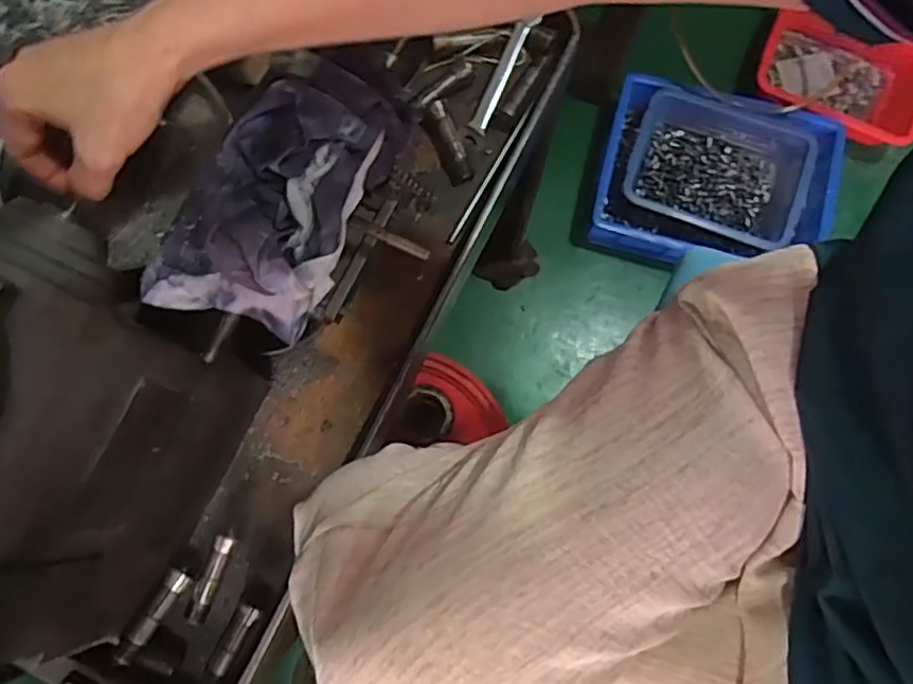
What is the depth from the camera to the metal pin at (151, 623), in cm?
51.4
